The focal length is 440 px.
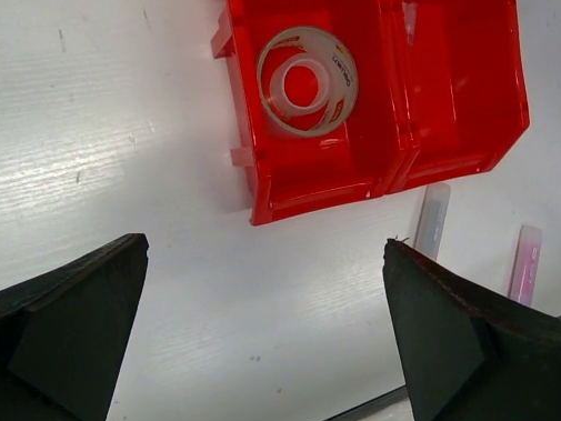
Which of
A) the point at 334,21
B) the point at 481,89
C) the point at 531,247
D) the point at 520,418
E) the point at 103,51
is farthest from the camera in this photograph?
the point at 531,247

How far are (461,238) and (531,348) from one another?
1.360 feet

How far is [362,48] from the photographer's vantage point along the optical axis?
1.117ft

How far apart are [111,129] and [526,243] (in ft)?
1.401

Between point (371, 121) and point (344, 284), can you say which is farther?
point (344, 284)

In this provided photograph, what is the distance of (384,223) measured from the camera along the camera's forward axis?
416 mm

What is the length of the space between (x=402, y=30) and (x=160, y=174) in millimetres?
216

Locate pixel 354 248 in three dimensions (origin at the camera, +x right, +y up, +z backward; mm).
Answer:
(69, -35, -409)

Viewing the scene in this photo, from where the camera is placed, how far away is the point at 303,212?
0.356m

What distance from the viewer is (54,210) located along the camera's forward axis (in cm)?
32.6

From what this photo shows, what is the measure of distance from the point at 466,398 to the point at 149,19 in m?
0.341

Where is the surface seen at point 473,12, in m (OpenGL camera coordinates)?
(0.171, 0.175, -0.378)

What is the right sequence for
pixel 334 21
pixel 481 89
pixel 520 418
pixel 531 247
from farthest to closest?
pixel 531 247 > pixel 481 89 > pixel 334 21 > pixel 520 418

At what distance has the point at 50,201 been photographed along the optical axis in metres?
0.324

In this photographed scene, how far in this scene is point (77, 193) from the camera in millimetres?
330

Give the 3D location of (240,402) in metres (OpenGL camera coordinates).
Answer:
(-0.035, -0.169, -0.387)

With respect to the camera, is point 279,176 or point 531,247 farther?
point 531,247

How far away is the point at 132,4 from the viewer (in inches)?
12.99

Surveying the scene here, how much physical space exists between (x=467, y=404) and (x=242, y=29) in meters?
0.261

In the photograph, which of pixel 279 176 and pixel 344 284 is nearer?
pixel 279 176

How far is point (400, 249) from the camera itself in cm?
13.0

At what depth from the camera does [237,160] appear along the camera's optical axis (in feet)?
1.143

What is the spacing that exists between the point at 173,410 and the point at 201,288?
0.347 feet
